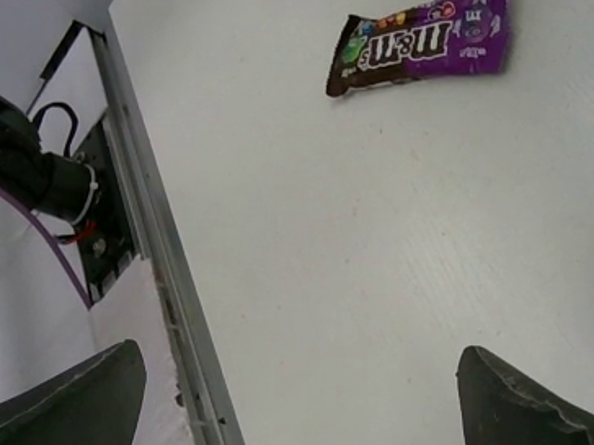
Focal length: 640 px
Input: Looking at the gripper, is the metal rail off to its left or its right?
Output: left
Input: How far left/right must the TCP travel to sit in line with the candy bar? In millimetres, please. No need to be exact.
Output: right by 65
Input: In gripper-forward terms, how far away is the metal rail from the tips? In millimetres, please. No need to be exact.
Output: 179
